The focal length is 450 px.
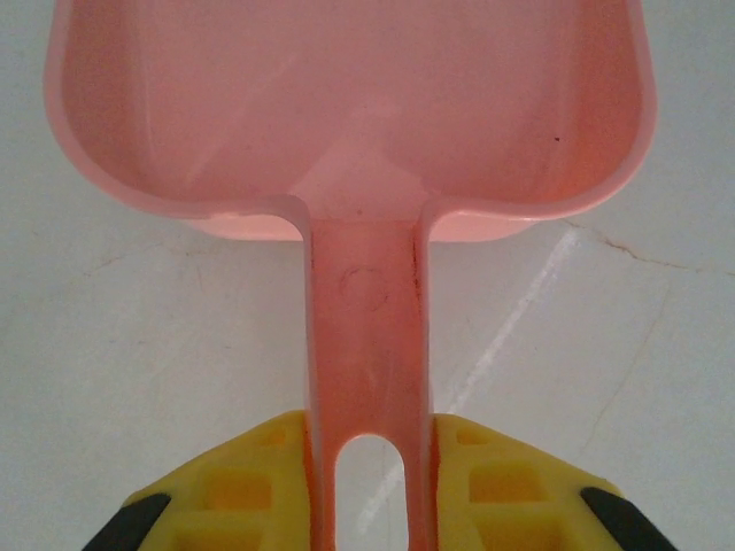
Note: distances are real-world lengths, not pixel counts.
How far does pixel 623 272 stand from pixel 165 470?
167mm

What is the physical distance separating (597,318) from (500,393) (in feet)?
0.139

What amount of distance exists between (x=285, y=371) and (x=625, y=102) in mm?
121

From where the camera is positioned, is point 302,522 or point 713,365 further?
point 713,365

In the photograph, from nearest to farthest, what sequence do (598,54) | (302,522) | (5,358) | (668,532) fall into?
(302,522) → (598,54) → (5,358) → (668,532)

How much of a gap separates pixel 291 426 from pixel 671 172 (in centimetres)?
14.9

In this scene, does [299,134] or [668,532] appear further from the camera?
[668,532]

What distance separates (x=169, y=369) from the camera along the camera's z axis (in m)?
0.144

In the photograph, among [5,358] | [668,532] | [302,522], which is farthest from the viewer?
[668,532]

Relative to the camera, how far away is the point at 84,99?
10.1 centimetres

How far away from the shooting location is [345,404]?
0.082m

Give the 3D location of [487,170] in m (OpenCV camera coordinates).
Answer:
(0.036, -0.031, 0.136)

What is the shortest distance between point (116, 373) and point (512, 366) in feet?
0.427

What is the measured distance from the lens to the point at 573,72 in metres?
0.129

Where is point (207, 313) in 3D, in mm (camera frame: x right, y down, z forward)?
(-51, 12, 143)

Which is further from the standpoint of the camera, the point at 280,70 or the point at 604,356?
the point at 604,356

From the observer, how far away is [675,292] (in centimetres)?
15.6

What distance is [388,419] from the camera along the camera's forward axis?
0.082 m

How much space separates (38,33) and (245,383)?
0.399 ft

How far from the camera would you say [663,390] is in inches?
6.27

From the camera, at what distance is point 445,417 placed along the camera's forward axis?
8.4 cm

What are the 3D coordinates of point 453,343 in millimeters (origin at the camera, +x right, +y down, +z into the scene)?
(28, 23, 151)

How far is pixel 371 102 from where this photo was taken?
13.7cm
